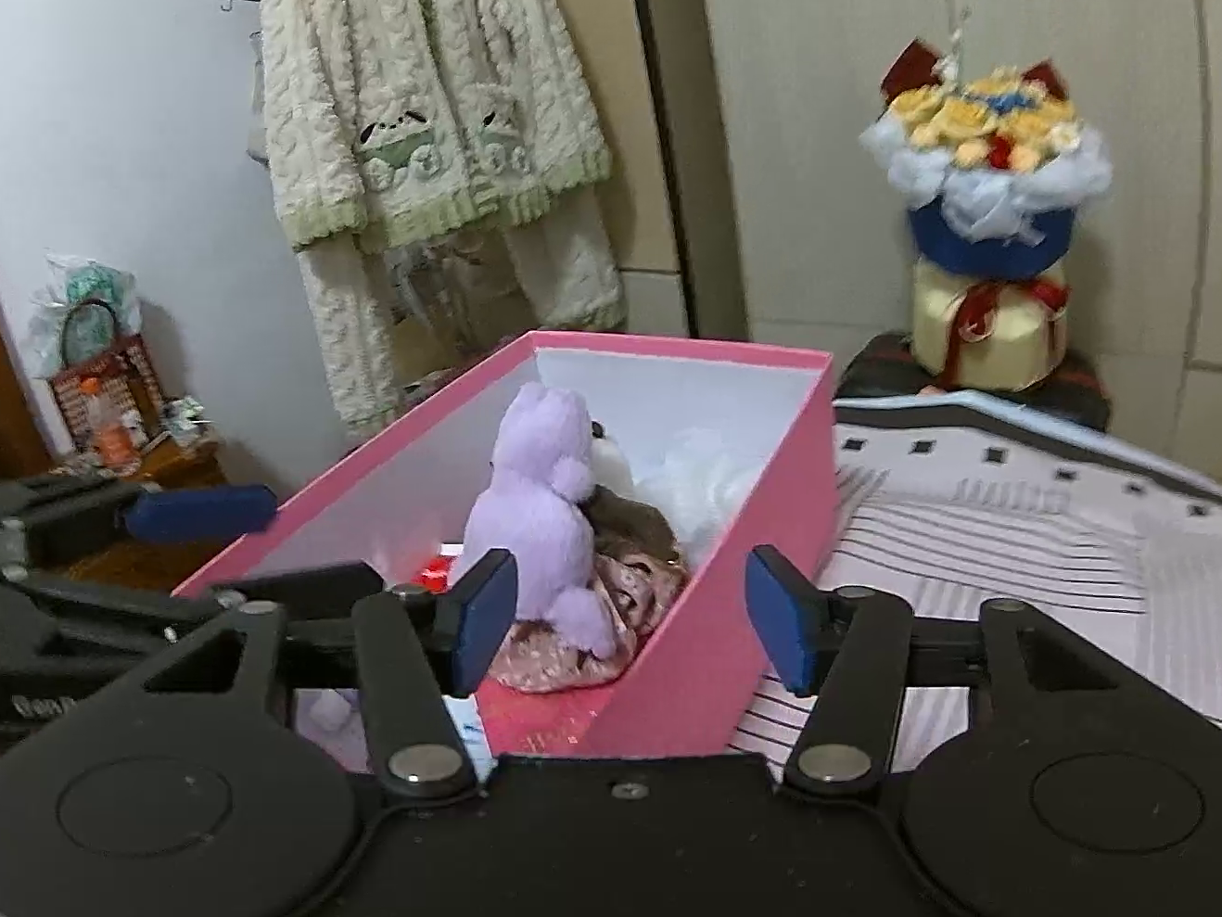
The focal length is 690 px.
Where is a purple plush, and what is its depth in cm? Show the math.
Location: (528, 511)
Edge pixels: (529, 620), (591, 434)
Size in the image = √((591 - 529)² + (620 - 434)²) = 196 px
Actual size ≈ 8.4 cm
Distance = focal length × actual size / size in the image = 690 × 8.4 / 196 = 29.6 cm
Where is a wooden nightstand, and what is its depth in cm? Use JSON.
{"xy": [141, 566], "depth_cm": 95.2}
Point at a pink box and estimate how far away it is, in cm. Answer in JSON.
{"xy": [399, 499], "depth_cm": 36.7}
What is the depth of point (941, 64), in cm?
64.8
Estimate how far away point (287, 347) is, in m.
1.486
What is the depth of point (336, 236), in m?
0.939
